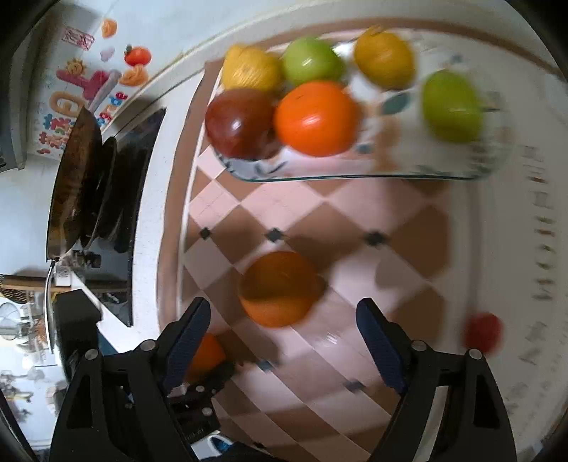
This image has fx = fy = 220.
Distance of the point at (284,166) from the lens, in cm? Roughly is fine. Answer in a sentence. The camera is separated from the point at (284,166) by 17 centimetres.
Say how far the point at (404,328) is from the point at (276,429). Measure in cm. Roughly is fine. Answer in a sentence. Measured point to point, the point at (404,328) and the point at (276,429) are 17 centimetres apart.
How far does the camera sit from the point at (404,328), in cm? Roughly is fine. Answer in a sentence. Seen from the camera, the point at (404,328) lies at a depth of 13 centimetres.
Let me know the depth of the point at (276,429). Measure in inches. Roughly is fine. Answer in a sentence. The point at (276,429) is at a depth of 6 inches.
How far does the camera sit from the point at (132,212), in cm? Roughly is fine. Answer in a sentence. From the viewpoint of this photo, the point at (132,212) is 30 centimetres away.
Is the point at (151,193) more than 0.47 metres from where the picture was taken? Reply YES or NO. NO
